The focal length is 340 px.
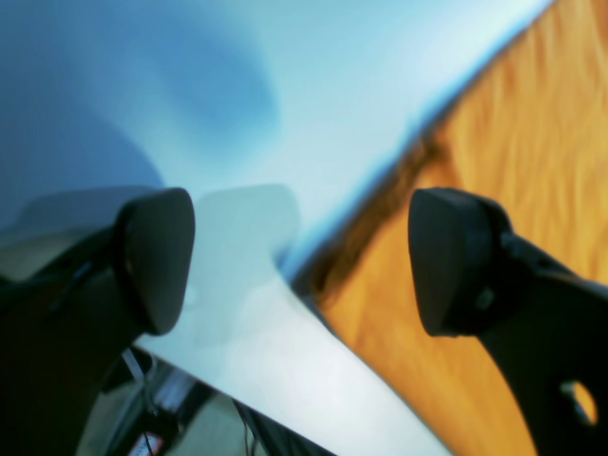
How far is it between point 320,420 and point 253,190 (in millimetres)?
123

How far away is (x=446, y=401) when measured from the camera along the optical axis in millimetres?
212

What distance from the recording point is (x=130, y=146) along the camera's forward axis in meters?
0.119

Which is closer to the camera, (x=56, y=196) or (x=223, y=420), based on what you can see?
(x=56, y=196)

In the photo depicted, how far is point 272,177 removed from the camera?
0.144 metres

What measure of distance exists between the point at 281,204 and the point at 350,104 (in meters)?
0.055

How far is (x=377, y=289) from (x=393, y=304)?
0.048 ft

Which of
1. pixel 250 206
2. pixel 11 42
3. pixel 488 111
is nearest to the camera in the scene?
pixel 11 42

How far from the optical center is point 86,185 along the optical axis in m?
0.115

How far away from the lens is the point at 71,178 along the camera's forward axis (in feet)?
0.370

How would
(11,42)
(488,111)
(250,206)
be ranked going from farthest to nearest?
1. (488,111)
2. (250,206)
3. (11,42)

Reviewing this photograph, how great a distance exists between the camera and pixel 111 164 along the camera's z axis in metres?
0.117

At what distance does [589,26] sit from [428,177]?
18.1 cm

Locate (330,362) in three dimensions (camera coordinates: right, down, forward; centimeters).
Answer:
(1.3, 6.7, 17.0)

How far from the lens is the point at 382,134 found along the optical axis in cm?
16.5

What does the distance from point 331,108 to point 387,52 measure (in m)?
0.041

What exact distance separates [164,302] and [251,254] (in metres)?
0.058

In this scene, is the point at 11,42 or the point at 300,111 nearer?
the point at 11,42

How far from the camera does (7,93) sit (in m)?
0.102

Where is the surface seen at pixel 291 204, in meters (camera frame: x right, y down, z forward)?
(-0.005, -0.010, 0.149)

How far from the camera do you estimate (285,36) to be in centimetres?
13.7

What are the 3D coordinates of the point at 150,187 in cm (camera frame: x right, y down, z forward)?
(-5.5, -1.4, 12.4)
